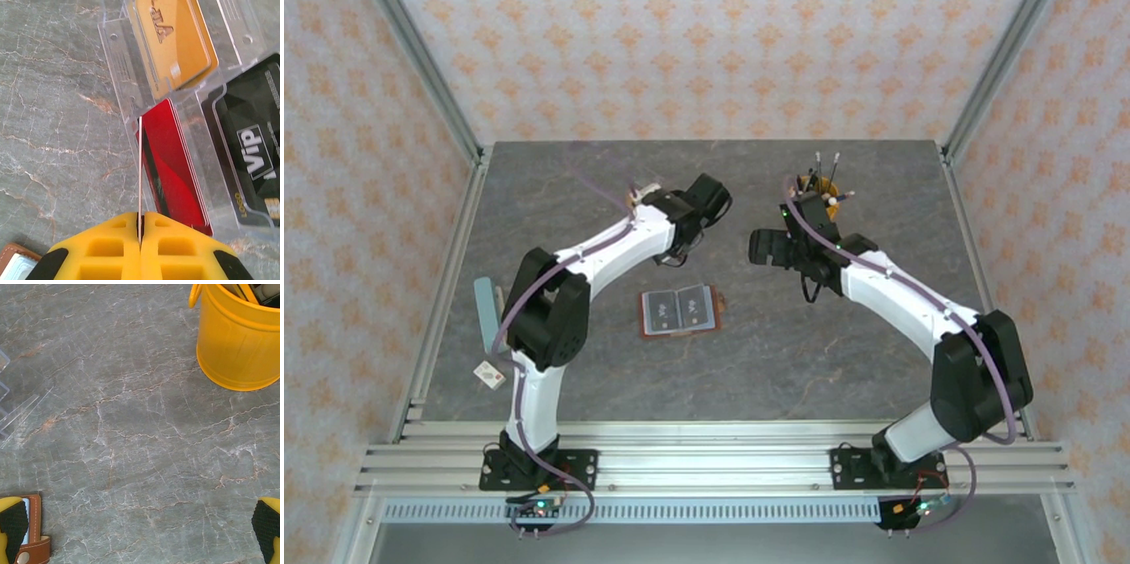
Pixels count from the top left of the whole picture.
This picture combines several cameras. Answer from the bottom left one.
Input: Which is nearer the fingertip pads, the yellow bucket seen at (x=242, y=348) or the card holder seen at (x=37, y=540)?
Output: the yellow bucket
